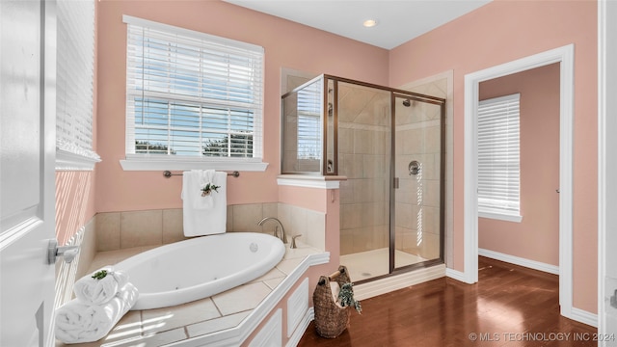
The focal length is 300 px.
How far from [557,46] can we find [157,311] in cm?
329

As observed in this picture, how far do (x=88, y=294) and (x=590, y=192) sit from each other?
3127mm

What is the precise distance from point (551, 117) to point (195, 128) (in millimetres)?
3818

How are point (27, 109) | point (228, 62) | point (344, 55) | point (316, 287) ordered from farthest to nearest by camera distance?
1. point (344, 55)
2. point (228, 62)
3. point (316, 287)
4. point (27, 109)

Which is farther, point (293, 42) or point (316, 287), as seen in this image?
point (293, 42)

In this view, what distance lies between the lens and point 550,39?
2.47m

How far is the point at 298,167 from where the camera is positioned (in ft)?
9.36

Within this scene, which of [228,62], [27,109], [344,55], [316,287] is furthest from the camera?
[344,55]

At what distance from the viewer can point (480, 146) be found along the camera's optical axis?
4.09 metres

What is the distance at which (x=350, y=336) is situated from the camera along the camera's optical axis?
6.74 ft

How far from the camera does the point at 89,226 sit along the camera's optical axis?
2.00 metres

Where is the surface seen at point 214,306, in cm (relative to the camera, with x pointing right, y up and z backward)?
(-43, -61, -139)

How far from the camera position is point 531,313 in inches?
94.4

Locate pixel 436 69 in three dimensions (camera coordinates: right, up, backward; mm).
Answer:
(1428, 1159, -3393)

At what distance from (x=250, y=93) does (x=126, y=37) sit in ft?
3.53

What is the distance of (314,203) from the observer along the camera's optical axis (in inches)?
98.6

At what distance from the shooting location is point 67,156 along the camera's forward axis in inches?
53.6

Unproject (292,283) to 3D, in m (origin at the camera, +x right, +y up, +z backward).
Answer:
(-0.10, -0.69, -1.89)

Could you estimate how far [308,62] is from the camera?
3.29m

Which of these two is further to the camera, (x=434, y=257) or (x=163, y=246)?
(x=434, y=257)

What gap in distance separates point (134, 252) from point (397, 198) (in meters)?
2.42

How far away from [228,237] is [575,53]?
311 centimetres
